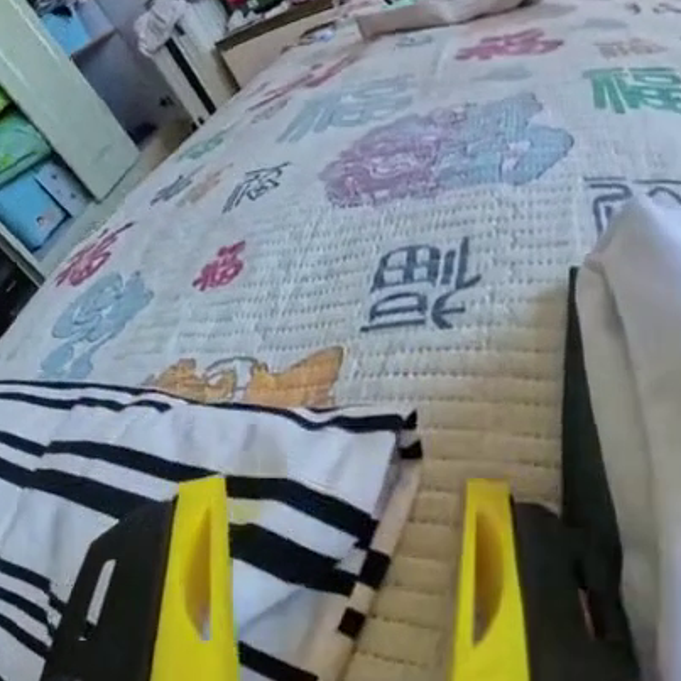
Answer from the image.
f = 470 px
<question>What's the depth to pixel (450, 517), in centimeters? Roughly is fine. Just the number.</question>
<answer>17</answer>
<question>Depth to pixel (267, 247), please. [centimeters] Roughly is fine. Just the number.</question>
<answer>38</answer>
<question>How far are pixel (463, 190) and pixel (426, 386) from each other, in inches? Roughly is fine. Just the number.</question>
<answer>6</answer>
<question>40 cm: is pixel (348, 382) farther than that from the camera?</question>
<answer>no</answer>
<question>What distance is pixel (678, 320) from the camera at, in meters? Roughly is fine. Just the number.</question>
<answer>0.11</answer>
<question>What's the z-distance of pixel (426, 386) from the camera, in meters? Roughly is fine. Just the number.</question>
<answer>0.23</answer>
